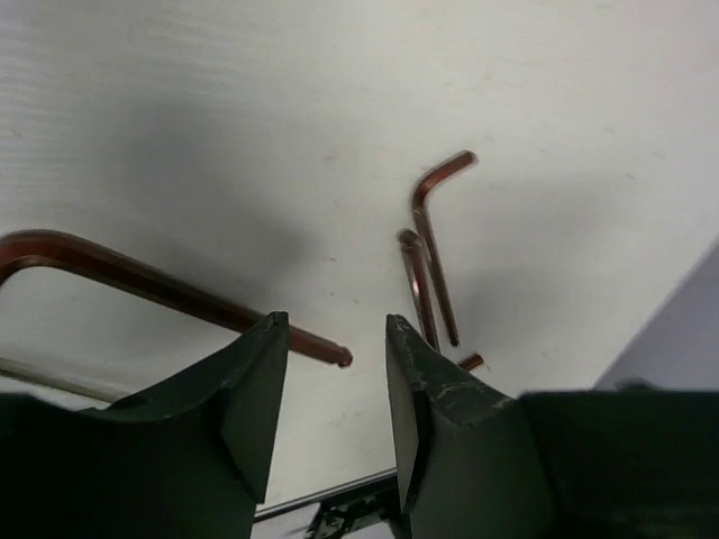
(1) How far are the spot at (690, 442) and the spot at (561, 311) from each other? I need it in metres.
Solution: 0.351 metres
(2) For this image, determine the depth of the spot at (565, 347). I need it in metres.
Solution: 0.400 metres
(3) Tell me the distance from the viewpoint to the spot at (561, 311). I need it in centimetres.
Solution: 35.2 centimetres
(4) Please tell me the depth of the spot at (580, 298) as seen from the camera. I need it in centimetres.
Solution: 35.1 centimetres
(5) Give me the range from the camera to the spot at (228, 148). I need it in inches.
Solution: 6.2 inches
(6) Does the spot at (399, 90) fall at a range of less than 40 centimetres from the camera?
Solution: yes
